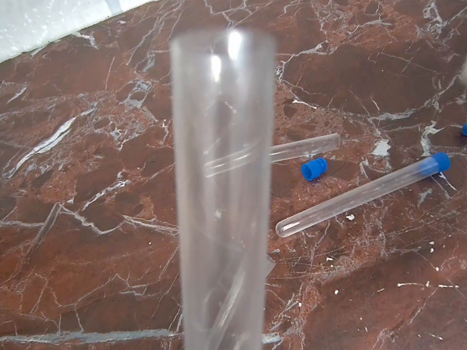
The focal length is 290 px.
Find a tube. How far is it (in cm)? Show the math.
Position in the image: (434, 164)
Edges: (276, 231), (449, 158)
Size in the image = √((449 - 276)² + (231 - 158)²) = 188 px
True size ≈ 16.0 cm
Distance from the camera = focal length × true size / size in the image = 290 × 16.0 / 188 = 24.7 cm
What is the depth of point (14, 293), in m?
0.271
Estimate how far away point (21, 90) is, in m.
0.397
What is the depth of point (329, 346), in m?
0.217
